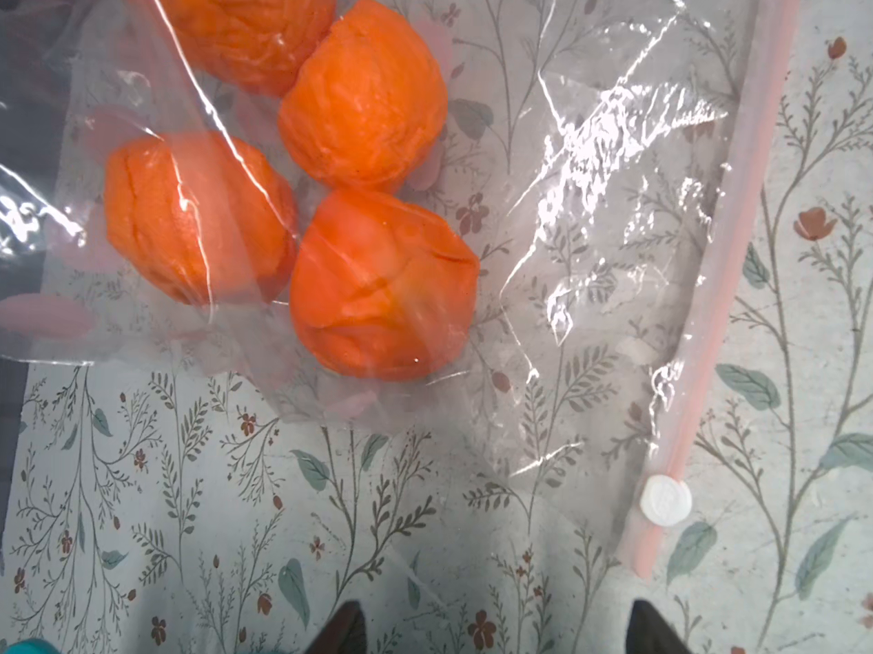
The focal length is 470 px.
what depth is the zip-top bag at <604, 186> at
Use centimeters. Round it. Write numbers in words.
Twenty centimetres.
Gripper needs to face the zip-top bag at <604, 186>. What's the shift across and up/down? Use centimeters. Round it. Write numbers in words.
Five centimetres to the right, then six centimetres up.
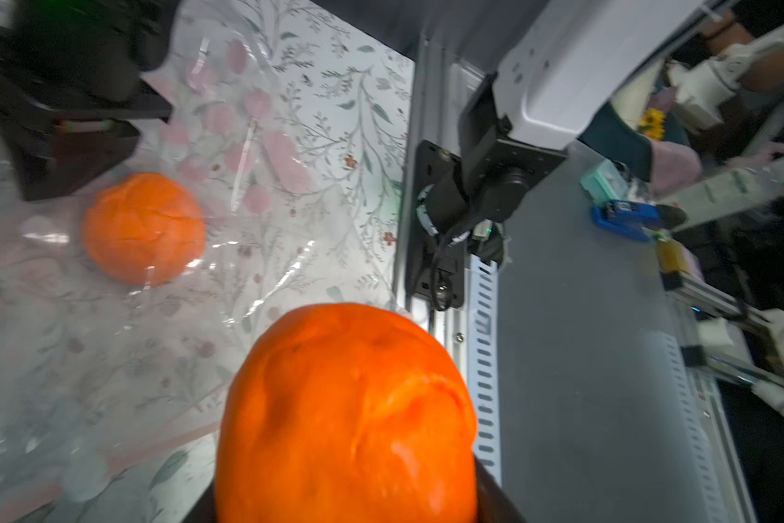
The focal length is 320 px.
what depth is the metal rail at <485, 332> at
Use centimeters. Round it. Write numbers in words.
Thirty-five centimetres.
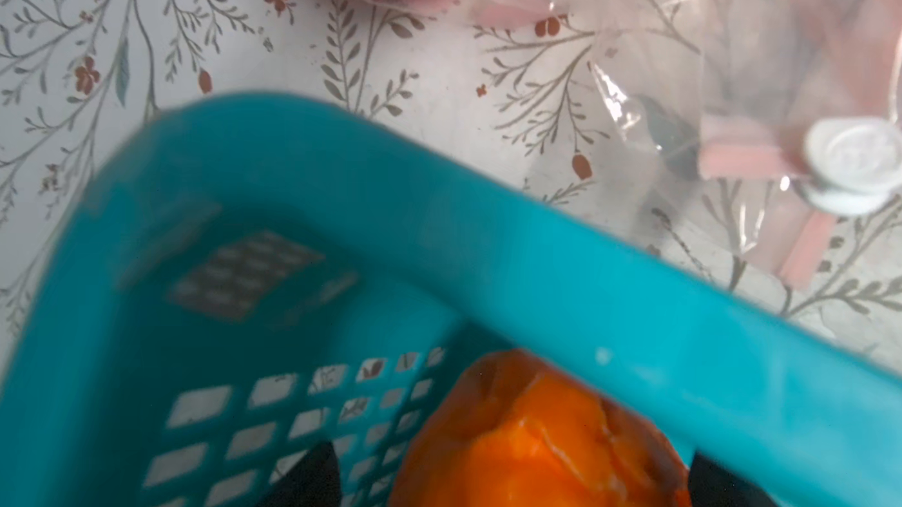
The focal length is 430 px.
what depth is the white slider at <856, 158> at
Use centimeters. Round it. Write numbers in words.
Eight centimetres.
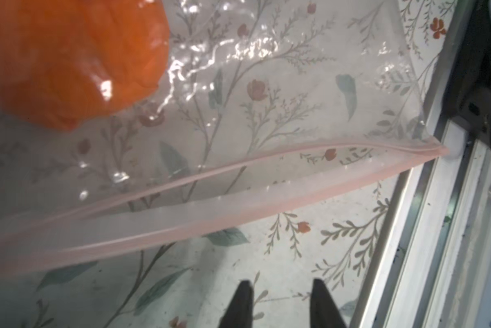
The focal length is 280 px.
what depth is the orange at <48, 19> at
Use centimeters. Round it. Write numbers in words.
Eight centimetres.
